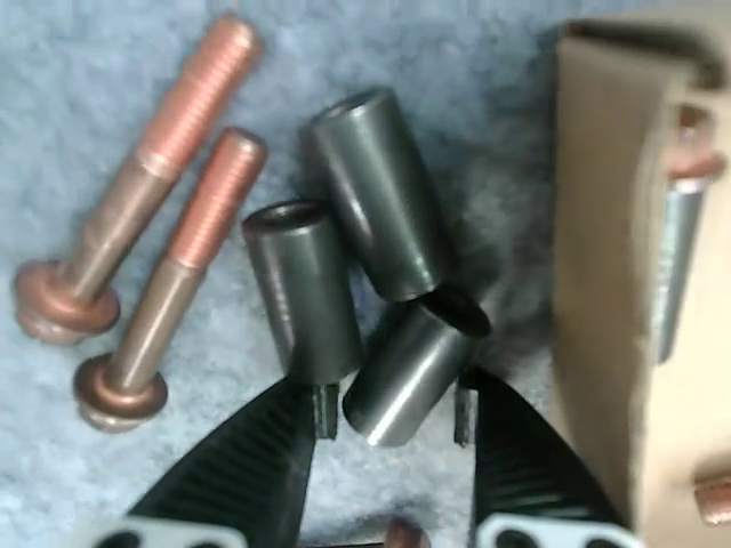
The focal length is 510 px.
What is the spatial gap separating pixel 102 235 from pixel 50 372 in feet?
0.164

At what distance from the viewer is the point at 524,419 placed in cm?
9.9

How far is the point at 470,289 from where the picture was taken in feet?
0.335

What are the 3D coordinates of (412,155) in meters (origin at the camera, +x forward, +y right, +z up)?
(0.081, 0.005, 0.019)

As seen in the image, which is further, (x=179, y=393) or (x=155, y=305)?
(x=179, y=393)

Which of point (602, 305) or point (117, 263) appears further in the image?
point (117, 263)

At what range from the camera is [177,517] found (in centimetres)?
7.6

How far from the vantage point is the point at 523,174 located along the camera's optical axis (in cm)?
9.0

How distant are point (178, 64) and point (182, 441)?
90 millimetres

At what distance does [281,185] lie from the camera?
95mm

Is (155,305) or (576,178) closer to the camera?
(576,178)

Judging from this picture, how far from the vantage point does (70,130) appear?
0.094 m

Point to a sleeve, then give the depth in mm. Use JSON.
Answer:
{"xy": [411, 363], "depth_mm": 96}

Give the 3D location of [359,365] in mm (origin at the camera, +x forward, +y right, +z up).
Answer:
(102, -4, -18)

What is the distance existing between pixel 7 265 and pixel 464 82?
10.0 centimetres

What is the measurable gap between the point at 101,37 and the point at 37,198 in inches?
1.41

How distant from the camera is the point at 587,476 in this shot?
0.278ft

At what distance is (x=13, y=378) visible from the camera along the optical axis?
0.410 ft
